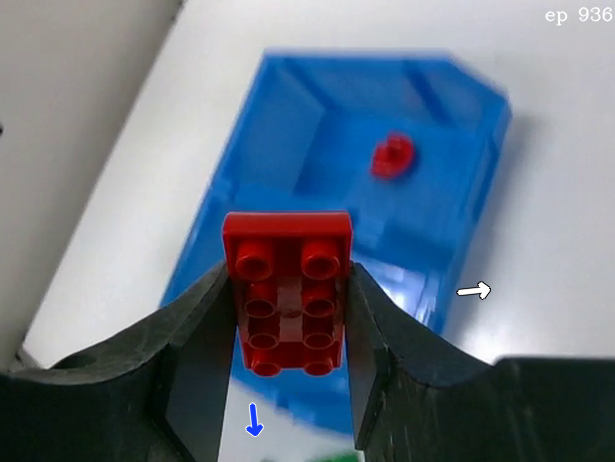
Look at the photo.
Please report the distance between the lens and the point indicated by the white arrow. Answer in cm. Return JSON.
{"estimate_cm": 42.1}
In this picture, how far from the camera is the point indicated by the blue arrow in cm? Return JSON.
{"estimate_cm": 50.3}
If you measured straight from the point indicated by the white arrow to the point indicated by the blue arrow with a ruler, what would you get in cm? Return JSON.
{"estimate_cm": 27.2}
